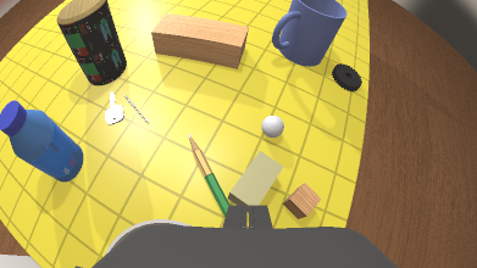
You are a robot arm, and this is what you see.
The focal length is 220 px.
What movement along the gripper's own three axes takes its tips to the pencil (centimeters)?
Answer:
3.9 centimeters left, 0.3 centimeters up and 11.5 centimeters forward.
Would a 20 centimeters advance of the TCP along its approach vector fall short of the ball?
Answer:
No.
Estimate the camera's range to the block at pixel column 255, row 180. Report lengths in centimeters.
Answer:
21.5 centimeters.
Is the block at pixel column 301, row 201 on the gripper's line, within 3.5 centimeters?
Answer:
No.
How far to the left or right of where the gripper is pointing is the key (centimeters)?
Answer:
17.1 centimeters left.
